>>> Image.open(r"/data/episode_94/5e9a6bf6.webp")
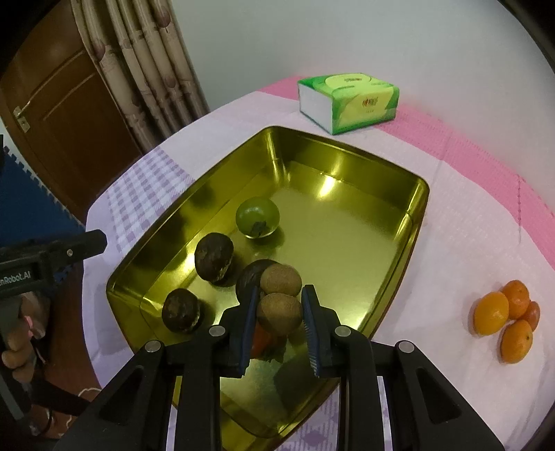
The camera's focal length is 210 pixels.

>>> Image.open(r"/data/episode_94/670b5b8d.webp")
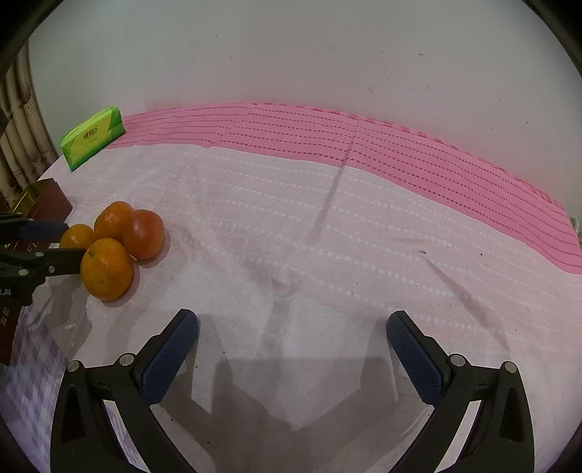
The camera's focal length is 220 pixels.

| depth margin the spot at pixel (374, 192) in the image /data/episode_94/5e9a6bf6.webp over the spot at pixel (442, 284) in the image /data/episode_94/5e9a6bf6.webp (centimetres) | 5 |
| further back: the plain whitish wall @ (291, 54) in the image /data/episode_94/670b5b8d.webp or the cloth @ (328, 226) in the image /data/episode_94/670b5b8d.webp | plain whitish wall |
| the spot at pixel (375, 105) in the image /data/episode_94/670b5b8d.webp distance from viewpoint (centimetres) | 26 |
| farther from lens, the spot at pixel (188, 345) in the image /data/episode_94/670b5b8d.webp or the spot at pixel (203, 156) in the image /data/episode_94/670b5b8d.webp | spot at pixel (203, 156) in the image /data/episode_94/670b5b8d.webp |
